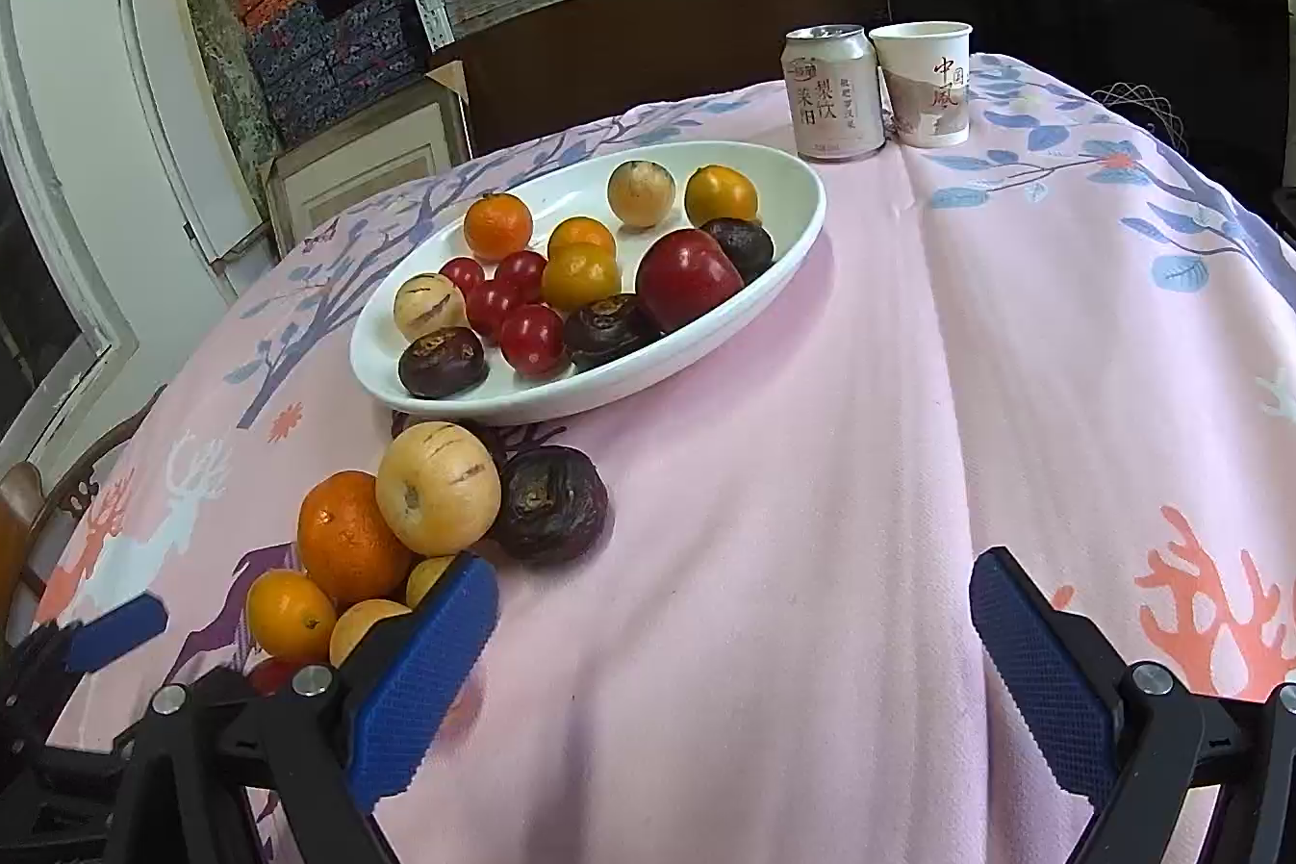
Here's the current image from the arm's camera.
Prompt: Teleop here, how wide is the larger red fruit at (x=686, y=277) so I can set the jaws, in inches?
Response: That'd be about 1.4 in.

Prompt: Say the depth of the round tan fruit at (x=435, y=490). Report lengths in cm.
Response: About 15.6 cm from the camera.

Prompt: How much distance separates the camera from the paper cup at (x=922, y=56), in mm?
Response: Looks like 330 mm.

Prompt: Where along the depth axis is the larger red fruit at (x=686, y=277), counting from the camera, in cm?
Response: I'd estimate 20.9 cm.

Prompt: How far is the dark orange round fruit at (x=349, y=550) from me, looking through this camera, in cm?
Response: About 16.3 cm from the camera.

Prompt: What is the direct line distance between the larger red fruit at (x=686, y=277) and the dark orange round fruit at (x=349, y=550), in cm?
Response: Straight line: 15.3 cm.

